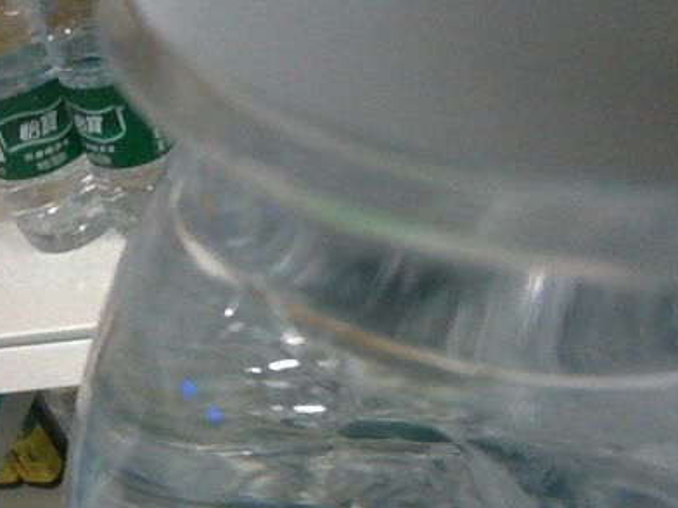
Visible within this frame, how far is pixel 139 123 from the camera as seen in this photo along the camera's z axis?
1.326 ft

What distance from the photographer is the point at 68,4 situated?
1.205ft

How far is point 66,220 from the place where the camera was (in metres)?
0.452

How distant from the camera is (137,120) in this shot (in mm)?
402

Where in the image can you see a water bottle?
(426, 341)

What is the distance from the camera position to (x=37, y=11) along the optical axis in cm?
37.9

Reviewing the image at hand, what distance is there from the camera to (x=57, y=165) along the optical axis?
42.8 centimetres

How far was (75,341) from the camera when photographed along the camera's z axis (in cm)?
39.7

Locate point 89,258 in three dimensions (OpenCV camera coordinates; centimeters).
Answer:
(-17.1, 0.3, 45.7)

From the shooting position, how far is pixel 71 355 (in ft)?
1.305
